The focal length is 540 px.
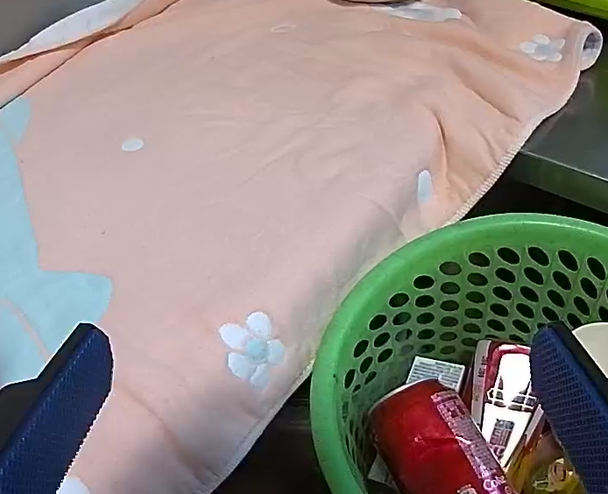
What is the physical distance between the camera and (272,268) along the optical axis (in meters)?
0.320

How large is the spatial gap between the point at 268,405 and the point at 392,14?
436 millimetres

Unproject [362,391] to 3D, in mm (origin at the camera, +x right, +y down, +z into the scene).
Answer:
(39, 99, 358)

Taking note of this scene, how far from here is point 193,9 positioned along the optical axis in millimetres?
627

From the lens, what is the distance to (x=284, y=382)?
1.006 feet

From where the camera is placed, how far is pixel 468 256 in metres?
0.373

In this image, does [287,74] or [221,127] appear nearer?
[221,127]

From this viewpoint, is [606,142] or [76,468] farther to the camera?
[606,142]

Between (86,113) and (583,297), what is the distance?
0.468 meters

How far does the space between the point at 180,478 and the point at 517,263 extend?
274mm

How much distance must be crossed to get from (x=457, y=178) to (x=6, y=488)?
36.8cm

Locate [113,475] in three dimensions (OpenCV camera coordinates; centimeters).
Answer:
(-9.4, 11.6, 24.1)

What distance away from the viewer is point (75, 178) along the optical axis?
0.409 metres

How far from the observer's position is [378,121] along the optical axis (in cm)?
40.1

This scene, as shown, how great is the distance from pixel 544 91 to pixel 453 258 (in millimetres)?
165

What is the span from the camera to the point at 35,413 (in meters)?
0.080

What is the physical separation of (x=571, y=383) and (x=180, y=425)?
21.6cm

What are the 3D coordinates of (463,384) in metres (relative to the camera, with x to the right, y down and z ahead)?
(0.118, 0.105, 0.385)

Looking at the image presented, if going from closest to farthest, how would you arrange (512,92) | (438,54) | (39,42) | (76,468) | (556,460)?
(76,468)
(556,460)
(512,92)
(438,54)
(39,42)

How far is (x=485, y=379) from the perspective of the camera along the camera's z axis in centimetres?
35.3

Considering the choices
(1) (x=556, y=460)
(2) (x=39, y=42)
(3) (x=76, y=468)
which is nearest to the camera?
(3) (x=76, y=468)

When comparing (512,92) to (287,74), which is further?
(287,74)

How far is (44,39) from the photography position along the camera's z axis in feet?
1.821
